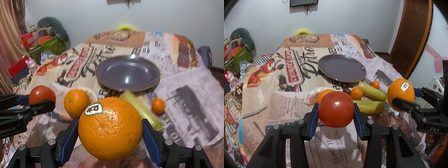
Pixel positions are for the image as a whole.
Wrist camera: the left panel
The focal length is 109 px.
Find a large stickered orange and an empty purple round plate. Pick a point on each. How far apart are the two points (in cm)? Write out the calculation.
Large stickered orange: at (110, 128), depth ≈ 8.6 cm
Empty purple round plate: at (127, 73), depth ≈ 32.8 cm
Offset across the image ≈ 10.7 cm
Depth offset = 32.8 - 8.6 = 24.2 cm
Total distance = sqrt(offset across the image^2 + depth offset^2) = sqrt(10.7^2 + 24.2^2) = 26.5 cm
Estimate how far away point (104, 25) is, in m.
1.233
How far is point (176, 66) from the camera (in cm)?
32.2
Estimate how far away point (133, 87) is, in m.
0.272
